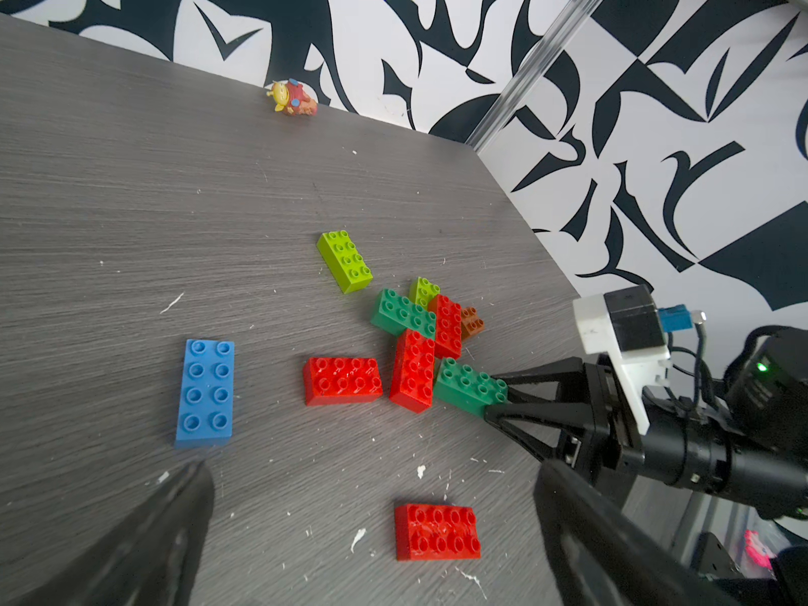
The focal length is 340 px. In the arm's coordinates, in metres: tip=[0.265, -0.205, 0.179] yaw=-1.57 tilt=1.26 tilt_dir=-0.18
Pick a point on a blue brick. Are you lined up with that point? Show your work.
Blue brick: pixel (205, 417)
Spot straight below the gripper: (237, 557)
Gap right in the image ≈ -0.041 m
Gap up in the image ≈ 0.064 m
Image right, in the arm's axes = (cos(yaw), sin(yaw)) = (cos(-1.57), sin(-1.57)) = (0.001, -1.000)
Image up, in the arm's axes = (-sin(yaw), cos(yaw)) = (1.000, 0.001)
Move = gap right × image right + gap up × image up = -0.041 × (0.001, -1.000) + 0.064 × (1.000, 0.001) = (0.064, 0.041) m
Target = tip + move = (0.265, -0.205) + (0.064, 0.041) = (0.329, -0.164) m
Distance to move = √(0.064² + 0.041²) = 0.076 m
Lined up (within 0.02 m)? 0.076 ≥ 0.02, so no
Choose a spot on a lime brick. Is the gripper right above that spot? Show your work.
Lime brick: pixel (340, 253)
Spot straight below the gripper: (237, 557)
Gap right in the image ≈ 0.039 m
Gap up in the image ≈ 0.244 m
Image right, in the arm's axes = (cos(yaw), sin(yaw)) = (cos(-1.57), sin(-1.57)) = (0.001, -1.000)
Image up, in the arm's axes = (-sin(yaw), cos(yaw)) = (1.000, 0.001)
Move = gap right × image right + gap up × image up = 0.039 × (0.001, -1.000) + 0.244 × (1.000, 0.001) = (0.244, -0.039) m
Target = tip + move = (0.265, -0.205) + (0.244, -0.039) = (0.509, -0.244) m
Distance to move = √(0.244² + (-0.039)²) = 0.247 m
Lined up (within 0.02 m)? 0.247 ≥ 0.02, so no
